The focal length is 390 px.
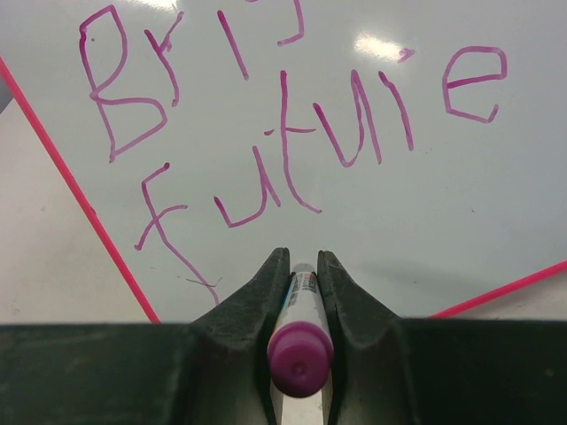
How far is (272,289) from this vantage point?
0.102 m

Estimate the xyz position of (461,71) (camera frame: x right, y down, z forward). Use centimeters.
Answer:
(9.8, -7.8, 20.3)

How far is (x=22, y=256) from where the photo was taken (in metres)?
0.442

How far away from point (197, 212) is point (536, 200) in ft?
0.662

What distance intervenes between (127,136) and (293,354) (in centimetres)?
19.7

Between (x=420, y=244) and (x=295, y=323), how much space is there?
0.169 meters

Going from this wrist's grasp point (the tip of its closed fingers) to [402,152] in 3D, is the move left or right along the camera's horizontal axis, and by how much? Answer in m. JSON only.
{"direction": "right", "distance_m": 0.061}

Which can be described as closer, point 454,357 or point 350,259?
point 454,357

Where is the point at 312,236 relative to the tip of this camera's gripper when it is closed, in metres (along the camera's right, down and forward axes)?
(0.010, -0.003, 0.085)

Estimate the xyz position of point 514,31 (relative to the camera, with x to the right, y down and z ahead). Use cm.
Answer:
(12.4, -9.7, 19.6)

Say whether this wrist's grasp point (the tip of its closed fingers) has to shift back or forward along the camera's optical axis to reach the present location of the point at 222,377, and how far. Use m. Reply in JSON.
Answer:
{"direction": "back", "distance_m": 0.104}

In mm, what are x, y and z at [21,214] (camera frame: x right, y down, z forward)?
(-309, 3, 474)

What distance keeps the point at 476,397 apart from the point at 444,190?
207 mm

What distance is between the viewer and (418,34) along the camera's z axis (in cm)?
20.2

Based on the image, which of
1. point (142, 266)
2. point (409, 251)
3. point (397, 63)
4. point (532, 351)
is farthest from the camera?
point (142, 266)

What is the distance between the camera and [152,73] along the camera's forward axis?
22.3 centimetres

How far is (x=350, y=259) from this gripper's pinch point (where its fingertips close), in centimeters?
9.2

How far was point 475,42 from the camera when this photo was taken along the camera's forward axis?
0.654 ft

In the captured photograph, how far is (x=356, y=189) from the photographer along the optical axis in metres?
0.224

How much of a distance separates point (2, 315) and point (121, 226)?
0.887 ft

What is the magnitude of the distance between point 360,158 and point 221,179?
0.083 m

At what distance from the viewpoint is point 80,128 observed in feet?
0.768

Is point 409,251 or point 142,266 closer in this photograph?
point 409,251

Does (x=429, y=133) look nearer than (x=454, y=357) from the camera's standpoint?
No

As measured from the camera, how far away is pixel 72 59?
226 mm

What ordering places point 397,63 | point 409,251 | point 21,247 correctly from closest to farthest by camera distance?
1. point 397,63
2. point 409,251
3. point 21,247

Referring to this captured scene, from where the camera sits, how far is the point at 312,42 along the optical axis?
209mm
